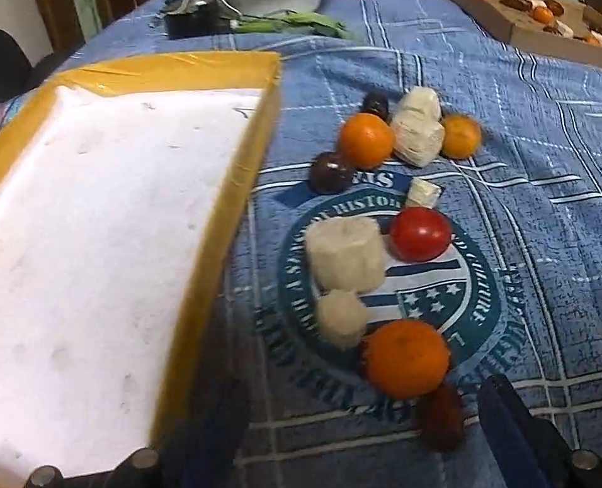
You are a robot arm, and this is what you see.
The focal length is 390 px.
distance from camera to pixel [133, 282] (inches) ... 8.0
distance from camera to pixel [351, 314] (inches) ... 6.7
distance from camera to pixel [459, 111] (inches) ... 10.2
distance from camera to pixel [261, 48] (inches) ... 12.2
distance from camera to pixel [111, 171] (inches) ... 10.2
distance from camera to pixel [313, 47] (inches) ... 11.7
